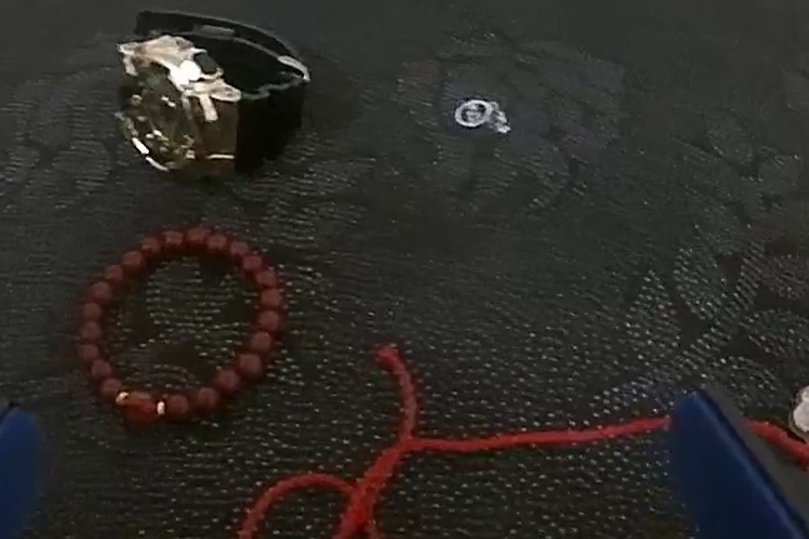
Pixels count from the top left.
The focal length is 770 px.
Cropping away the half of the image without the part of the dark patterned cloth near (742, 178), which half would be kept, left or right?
right

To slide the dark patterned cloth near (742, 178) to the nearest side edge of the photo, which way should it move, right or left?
right

